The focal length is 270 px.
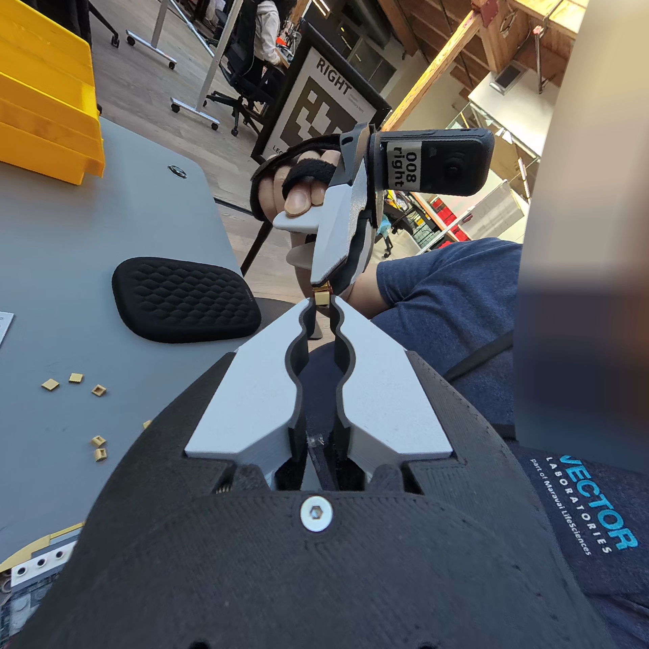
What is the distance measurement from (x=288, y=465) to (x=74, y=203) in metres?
0.42

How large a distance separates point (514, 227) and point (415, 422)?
5.02 m

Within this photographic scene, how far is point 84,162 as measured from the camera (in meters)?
0.34

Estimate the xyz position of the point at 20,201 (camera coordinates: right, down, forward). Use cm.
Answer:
(-34.0, -13.8, 30.5)

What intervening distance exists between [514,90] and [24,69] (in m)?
6.60

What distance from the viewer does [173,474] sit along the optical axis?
0.198 ft

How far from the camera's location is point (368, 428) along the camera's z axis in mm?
69

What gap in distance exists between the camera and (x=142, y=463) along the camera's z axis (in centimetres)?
6.2

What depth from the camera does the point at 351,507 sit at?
51mm

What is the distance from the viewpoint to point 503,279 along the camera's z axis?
34.6 cm

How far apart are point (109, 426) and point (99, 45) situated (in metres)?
3.27

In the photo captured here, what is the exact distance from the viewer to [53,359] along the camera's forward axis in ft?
0.80

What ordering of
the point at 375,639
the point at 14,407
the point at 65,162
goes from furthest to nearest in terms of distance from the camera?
1. the point at 65,162
2. the point at 14,407
3. the point at 375,639

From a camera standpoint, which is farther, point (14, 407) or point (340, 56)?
point (340, 56)

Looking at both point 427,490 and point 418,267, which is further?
point 418,267

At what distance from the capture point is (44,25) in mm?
362

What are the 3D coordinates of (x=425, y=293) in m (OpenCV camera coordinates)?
(0.141, -0.043, 0.381)

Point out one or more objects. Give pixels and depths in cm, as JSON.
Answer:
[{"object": "grey table", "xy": [88, 281], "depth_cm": 30.2}]
